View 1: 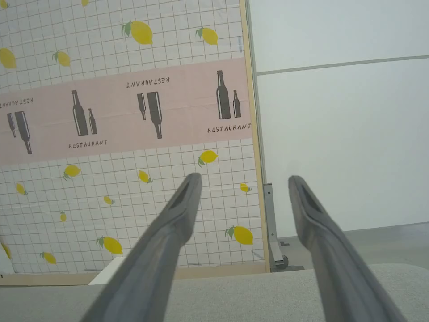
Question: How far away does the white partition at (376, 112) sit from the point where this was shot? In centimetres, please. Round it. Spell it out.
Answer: Ninety-six centimetres.

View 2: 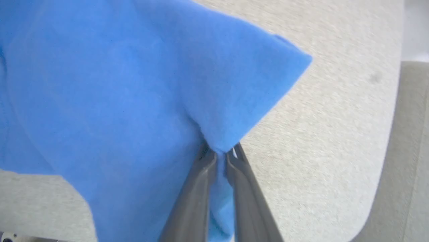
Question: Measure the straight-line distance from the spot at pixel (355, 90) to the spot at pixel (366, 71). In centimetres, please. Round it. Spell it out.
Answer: Three centimetres.

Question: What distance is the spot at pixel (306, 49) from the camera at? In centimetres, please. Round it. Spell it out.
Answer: Eighteen centimetres.

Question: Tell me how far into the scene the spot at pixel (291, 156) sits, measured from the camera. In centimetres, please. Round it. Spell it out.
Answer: Eighteen centimetres.

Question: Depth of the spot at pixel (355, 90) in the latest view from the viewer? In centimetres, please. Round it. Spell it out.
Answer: Nineteen centimetres.

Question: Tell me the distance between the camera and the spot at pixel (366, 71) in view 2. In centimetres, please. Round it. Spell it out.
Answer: Nineteen centimetres.

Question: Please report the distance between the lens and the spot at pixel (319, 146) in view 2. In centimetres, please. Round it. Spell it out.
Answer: Nineteen centimetres.

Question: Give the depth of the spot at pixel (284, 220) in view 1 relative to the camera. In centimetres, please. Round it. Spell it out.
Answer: One hundred ten centimetres.

